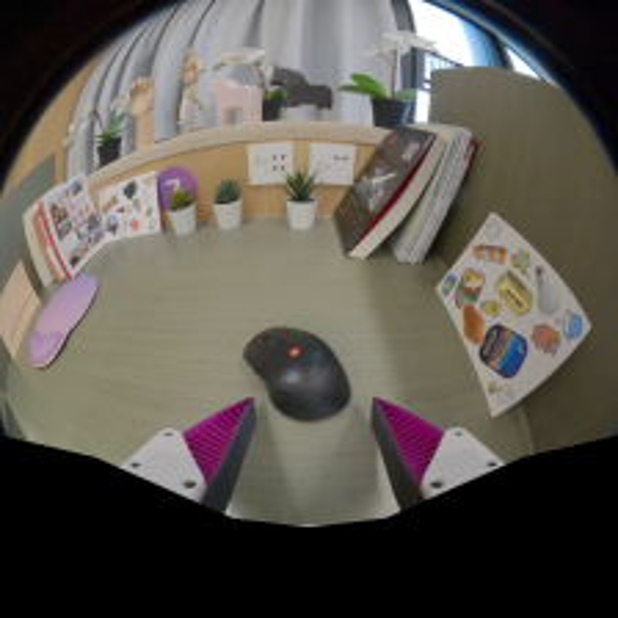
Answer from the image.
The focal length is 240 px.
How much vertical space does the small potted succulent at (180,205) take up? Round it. 9 cm.
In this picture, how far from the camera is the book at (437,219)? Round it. 32 cm.
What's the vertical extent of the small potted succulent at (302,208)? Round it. 11 cm.
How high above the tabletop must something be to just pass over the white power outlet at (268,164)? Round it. 16 cm.
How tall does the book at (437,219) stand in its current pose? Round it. 22 cm.
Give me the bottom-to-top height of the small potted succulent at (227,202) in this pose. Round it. 9 cm.
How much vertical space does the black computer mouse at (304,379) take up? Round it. 4 cm.
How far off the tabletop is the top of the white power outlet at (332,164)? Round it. 16 cm.
